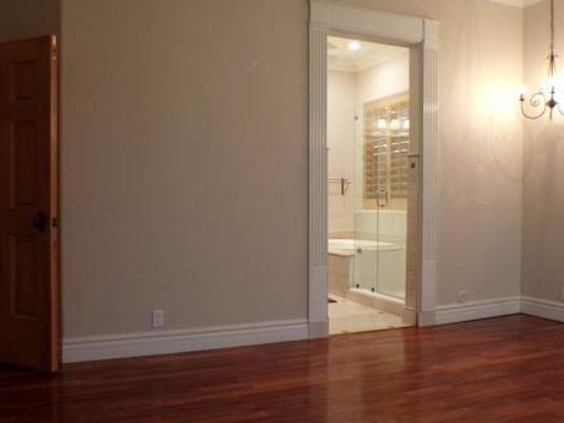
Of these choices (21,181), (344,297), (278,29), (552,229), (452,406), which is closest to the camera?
(452,406)

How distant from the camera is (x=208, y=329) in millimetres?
3729

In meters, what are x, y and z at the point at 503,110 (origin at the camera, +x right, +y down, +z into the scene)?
(2.19, -1.00, 4.97)

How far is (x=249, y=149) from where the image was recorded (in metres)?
3.86

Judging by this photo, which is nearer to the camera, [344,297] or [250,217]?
[250,217]

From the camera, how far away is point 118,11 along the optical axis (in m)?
3.48

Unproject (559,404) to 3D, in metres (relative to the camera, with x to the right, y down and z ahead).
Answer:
(1.53, 1.07, 2.75)

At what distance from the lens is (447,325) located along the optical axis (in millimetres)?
4604

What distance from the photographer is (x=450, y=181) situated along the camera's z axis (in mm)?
4690

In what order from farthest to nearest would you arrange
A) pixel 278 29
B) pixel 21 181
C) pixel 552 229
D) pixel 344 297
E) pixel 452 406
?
1. pixel 344 297
2. pixel 552 229
3. pixel 278 29
4. pixel 21 181
5. pixel 452 406

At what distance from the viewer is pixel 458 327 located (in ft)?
14.8

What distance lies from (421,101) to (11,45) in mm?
3300

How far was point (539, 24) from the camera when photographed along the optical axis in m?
4.92

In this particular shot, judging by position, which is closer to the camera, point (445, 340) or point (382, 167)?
point (445, 340)

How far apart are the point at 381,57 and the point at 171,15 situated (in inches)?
155

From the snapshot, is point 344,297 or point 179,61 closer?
point 179,61

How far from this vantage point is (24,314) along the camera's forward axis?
329cm

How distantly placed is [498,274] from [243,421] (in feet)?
11.3

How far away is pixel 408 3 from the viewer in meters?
4.50

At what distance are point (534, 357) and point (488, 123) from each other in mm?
2302

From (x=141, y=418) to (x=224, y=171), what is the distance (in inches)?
74.2

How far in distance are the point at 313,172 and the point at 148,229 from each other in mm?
1380

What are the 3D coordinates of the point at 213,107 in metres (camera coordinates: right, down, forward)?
(-0.52, -0.78, 3.75)
